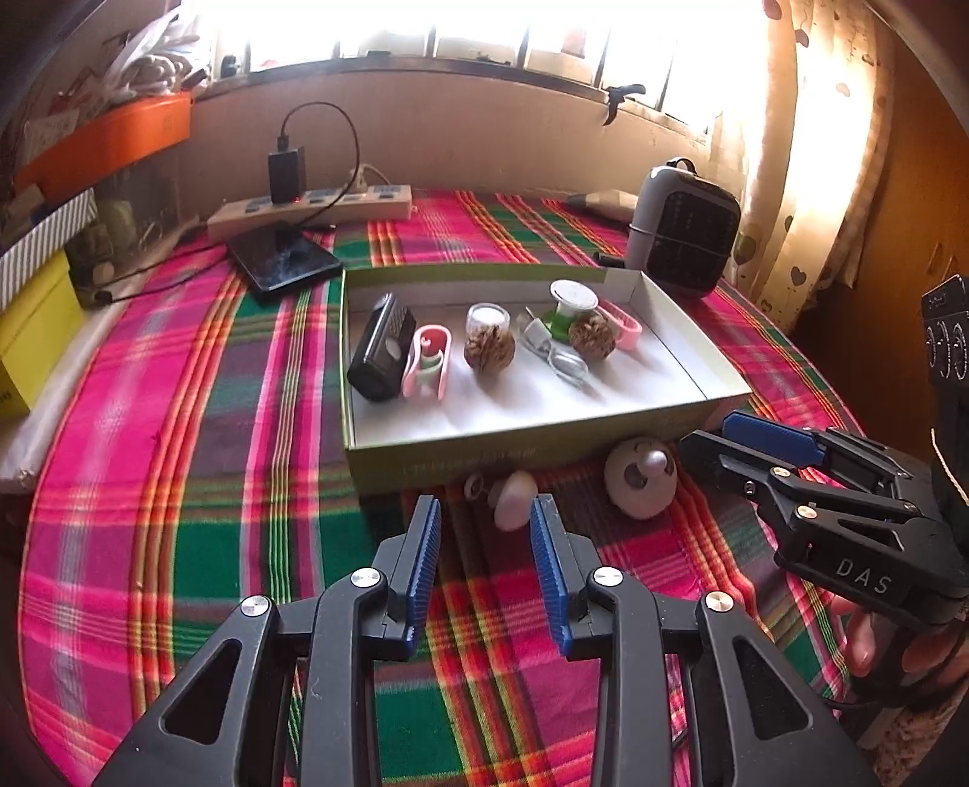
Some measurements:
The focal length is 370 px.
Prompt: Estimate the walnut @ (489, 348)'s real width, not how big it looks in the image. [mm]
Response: I'd put it at 28 millimetres.

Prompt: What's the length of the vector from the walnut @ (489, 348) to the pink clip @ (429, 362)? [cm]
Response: ~3.4 centimetres

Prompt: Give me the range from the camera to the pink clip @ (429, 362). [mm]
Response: I'd estimate 201 millimetres.

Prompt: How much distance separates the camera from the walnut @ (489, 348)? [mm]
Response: Its depth is about 203 millimetres.

